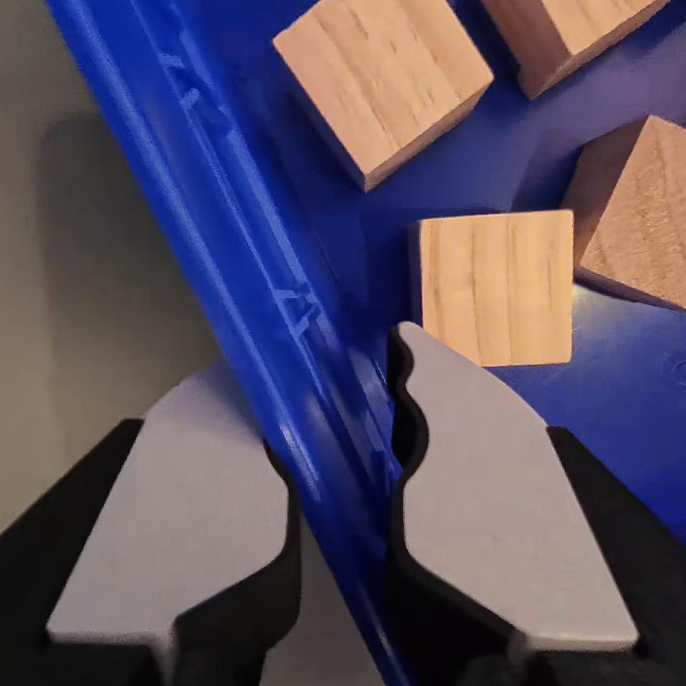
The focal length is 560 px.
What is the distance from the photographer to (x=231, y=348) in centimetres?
9.1

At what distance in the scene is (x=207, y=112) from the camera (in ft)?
0.398

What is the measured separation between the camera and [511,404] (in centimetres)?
9.9

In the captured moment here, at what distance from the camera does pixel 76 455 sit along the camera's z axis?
198 mm

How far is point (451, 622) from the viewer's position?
6.7 centimetres

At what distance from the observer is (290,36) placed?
135 mm

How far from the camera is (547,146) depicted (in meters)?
0.170

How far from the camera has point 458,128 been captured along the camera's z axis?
0.170 m

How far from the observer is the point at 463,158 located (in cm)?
17.1
